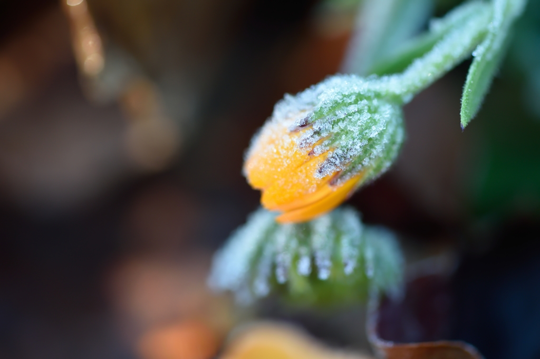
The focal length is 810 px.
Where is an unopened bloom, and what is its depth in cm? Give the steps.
Pixel: (323, 147)
Endpoints: (261, 199), (390, 98)
Apparent span = √((390 − 261)² + (199 − 98)²) = 164 px
Actual span ≈ 1.7 cm
Distance from the camera = focal length × actual span ÷ apparent span = 810 × 1.7 ÷ 164 = 8.4 cm
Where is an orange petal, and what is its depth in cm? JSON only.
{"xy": [321, 203], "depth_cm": 8.5}
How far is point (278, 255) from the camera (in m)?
0.094
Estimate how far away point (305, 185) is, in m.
0.083
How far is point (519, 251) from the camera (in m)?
0.111
